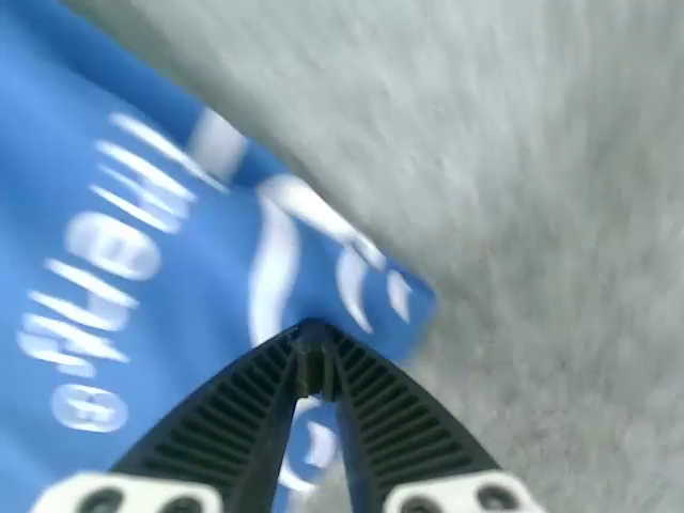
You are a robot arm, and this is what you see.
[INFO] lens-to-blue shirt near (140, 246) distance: 4.7in
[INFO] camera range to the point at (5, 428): 5.1in
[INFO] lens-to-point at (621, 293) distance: 5.9in
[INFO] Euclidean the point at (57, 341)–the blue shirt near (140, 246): 1.4in
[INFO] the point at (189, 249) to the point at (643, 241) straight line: 5.1in
